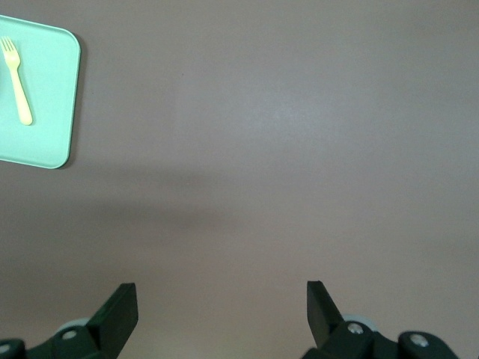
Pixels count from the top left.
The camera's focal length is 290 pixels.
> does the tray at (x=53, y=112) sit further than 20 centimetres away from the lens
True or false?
True.
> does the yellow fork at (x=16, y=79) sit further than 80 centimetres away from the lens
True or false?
False.
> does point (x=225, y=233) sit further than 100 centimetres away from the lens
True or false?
False.
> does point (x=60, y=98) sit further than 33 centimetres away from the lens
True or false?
True.
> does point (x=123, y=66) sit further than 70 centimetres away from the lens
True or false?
False.
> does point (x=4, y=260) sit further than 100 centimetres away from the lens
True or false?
False.
